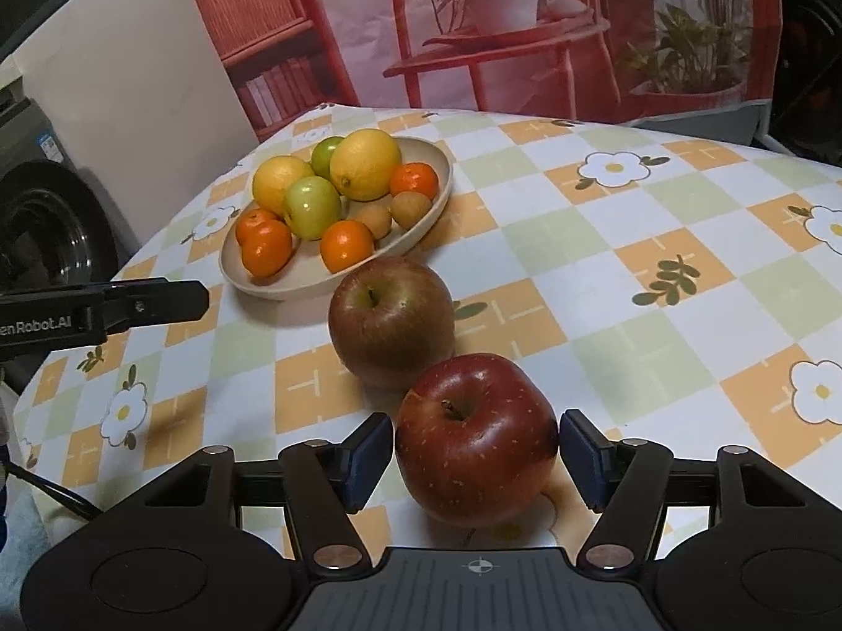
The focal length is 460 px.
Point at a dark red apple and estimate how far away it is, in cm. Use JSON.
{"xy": [476, 432], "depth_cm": 12.1}
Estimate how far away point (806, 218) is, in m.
0.262
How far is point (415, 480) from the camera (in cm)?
12.3
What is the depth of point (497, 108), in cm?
88.1
